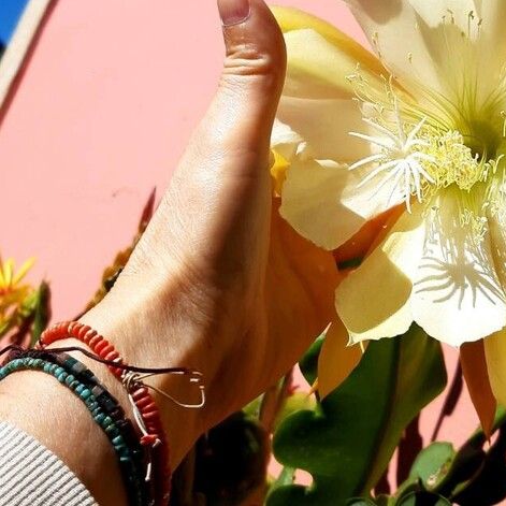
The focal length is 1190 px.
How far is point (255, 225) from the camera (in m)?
0.395
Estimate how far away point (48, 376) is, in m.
0.370
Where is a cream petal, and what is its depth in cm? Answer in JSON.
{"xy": [381, 1], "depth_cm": 36.1}
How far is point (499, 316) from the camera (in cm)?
34.7
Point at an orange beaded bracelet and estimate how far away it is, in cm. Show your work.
Position in the image: (135, 398)
Edges: (73, 320), (168, 503)
Size in the image = sqrt((168 - 73)^2 + (503 - 320)^2) = 206 px
Real size ≈ 6.5 cm
Depth = focal length * real size / size in the image = 1190 * 6.5 / 206 = 37.5 cm
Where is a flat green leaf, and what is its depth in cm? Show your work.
Position in the image: (360, 420)
Edges: (283, 504), (435, 341)
Size in the image = sqrt((435 - 283)^2 + (504 - 341)^2) = 223 px
Real size ≈ 8.1 cm
Depth = focal length * real size / size in the image = 1190 * 8.1 / 223 = 43.2 cm
